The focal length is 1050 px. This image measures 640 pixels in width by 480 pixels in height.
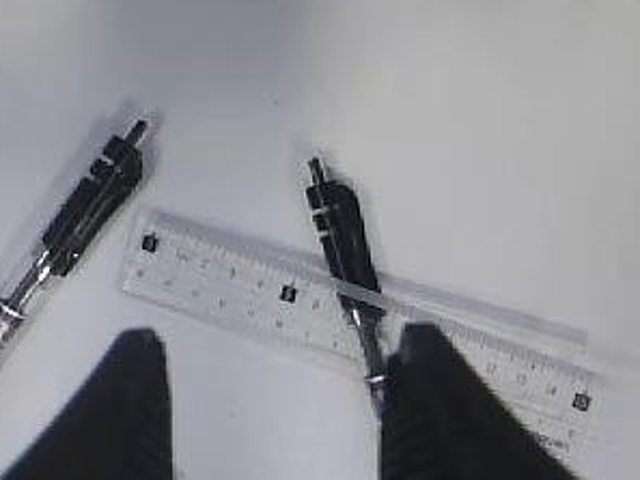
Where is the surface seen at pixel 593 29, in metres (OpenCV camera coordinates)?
(0.094, -0.072, 0.361)

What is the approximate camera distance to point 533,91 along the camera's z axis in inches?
14.24

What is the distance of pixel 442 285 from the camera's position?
1.194 ft

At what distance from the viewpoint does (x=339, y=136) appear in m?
0.360

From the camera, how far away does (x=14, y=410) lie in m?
0.360

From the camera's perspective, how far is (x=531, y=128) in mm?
362

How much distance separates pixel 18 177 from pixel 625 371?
215 millimetres

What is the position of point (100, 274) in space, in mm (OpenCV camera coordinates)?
(-74, 12, 359)

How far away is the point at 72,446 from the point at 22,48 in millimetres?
286

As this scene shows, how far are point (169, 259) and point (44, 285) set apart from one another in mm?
42

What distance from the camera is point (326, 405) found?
1.195 feet

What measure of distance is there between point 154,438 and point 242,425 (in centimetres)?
26.4

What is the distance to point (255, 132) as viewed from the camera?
0.358 meters

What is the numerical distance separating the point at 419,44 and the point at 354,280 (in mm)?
84

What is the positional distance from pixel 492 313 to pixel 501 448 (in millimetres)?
276

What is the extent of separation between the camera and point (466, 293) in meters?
0.365

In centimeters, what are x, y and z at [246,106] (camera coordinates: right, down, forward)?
(-2.5, -4.6, 35.7)

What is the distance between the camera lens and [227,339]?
0.362 meters
